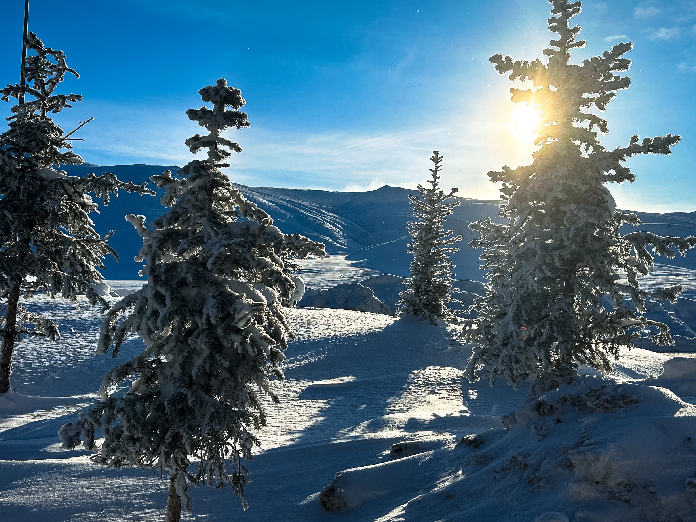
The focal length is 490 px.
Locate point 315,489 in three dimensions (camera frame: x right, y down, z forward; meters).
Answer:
(-0.73, 5.01, 10.62)

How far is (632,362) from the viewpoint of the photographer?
23.7 metres

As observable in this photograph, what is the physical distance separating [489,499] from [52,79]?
692 inches

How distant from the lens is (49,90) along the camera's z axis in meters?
16.0

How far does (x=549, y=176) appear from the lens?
12.5 metres

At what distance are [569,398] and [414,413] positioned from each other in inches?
298

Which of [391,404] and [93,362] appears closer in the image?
[391,404]

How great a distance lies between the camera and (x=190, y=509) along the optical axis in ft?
21.7

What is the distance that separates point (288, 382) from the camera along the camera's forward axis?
20.7 m

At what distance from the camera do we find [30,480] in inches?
412

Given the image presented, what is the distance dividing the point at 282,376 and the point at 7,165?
12537 mm

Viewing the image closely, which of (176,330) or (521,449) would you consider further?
(521,449)

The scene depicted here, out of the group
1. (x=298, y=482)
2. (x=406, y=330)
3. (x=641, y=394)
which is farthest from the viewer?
(x=406, y=330)

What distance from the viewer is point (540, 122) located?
42.4 ft

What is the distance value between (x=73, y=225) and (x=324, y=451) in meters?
10.9

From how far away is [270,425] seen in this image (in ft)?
50.9

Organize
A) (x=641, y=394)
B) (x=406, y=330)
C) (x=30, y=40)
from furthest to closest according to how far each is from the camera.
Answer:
(x=406, y=330)
(x=30, y=40)
(x=641, y=394)

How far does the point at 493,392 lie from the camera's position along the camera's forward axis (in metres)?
19.2

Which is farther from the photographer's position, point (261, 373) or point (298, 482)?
point (298, 482)

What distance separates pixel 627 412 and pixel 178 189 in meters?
7.92

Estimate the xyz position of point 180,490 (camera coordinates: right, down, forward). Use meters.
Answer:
(-2.46, 3.37, 7.02)

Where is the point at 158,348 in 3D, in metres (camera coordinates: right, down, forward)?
(-2.83, 1.31, 7.16)

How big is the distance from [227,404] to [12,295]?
41.9 feet
